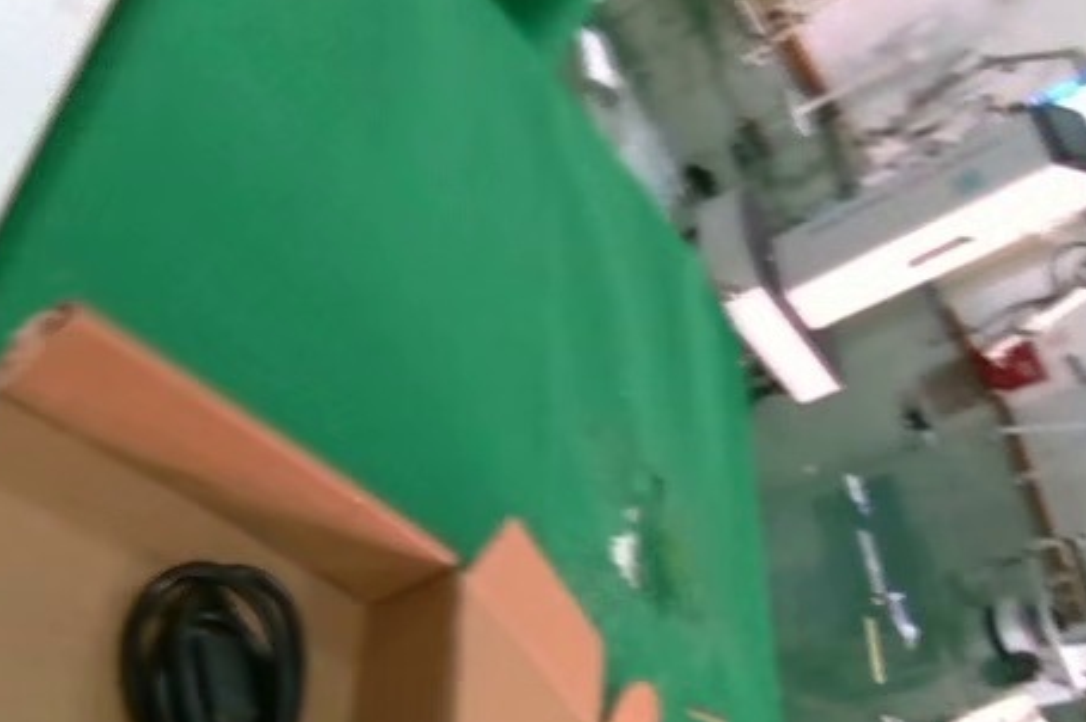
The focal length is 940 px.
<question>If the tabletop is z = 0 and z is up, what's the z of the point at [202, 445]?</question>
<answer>around 2.8 cm</answer>
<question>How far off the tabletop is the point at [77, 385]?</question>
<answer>around 2.2 cm</answer>
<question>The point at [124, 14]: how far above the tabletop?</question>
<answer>around 0.0 cm</answer>
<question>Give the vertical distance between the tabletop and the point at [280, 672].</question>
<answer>around 2.0 cm</answer>
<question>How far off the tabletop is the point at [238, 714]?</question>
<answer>around 1.6 cm</answer>
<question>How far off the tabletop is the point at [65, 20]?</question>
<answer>around 0.0 cm</answer>
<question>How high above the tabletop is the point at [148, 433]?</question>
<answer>around 1.8 cm</answer>
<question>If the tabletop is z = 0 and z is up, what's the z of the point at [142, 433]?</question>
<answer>around 1.7 cm</answer>
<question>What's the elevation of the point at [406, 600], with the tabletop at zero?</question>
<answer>around 2.0 cm</answer>
